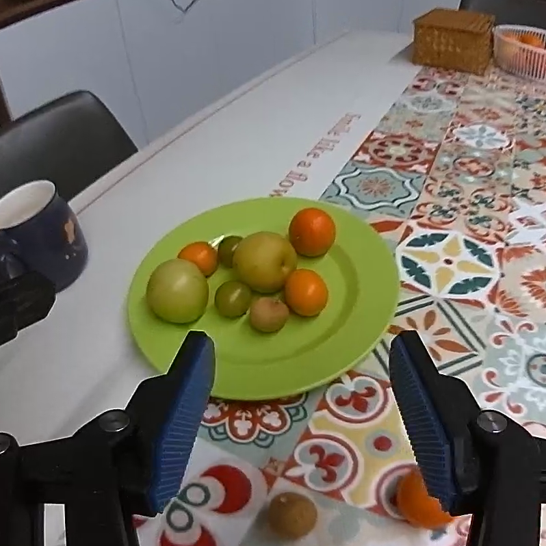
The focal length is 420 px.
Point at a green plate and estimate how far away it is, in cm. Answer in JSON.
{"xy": [293, 359], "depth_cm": 28.0}
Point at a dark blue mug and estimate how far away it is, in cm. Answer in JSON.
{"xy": [39, 232], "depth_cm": 32.1}
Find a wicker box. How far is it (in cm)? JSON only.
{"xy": [449, 38], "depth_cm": 75.6}
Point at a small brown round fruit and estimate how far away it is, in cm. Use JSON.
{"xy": [293, 514], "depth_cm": 18.5}
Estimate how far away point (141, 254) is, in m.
0.397
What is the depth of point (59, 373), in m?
0.286
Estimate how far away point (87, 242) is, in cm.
41.9
